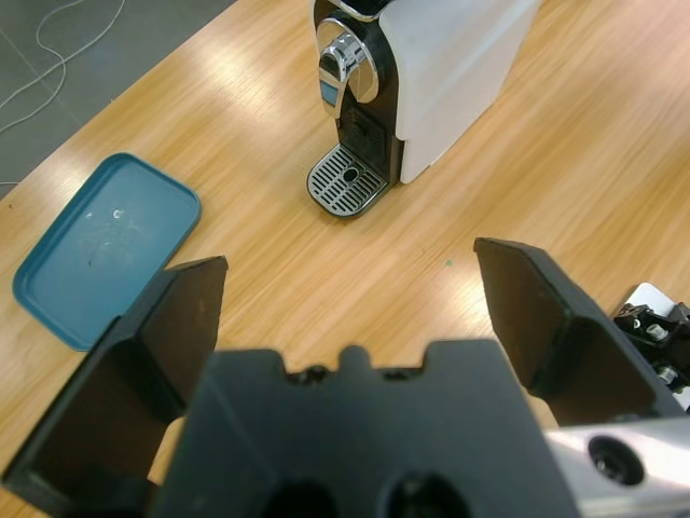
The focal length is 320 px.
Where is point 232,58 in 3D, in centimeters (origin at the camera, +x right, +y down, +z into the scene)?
(-17.8, -32.8, 47.3)

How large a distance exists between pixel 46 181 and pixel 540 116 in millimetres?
686

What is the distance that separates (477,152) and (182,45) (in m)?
0.469

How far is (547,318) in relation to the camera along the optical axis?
79 mm

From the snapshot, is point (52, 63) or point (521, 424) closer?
point (521, 424)

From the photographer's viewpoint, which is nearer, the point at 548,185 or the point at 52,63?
the point at 548,185

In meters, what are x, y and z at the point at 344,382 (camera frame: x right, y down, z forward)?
(-0.001, 0.017, 0.053)

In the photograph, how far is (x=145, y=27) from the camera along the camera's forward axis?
1511 millimetres

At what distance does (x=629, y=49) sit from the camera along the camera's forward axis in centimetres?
43.2

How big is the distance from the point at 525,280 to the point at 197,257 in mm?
400

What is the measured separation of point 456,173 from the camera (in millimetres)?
407

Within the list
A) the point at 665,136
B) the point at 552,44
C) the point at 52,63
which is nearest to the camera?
the point at 665,136

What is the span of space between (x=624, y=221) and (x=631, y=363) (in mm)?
424

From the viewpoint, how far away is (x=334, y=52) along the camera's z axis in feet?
0.763

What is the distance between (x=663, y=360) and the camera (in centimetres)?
30.0

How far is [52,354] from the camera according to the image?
1.273ft

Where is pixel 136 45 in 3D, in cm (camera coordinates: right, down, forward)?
(-102.5, -111.0, 148.8)

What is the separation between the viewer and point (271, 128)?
0.441 metres

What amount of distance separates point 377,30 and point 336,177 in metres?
0.184

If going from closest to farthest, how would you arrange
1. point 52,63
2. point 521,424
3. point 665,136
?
point 521,424 < point 665,136 < point 52,63

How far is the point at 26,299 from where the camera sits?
40.3 centimetres

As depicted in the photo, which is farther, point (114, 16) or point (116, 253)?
point (114, 16)

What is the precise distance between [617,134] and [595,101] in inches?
2.10
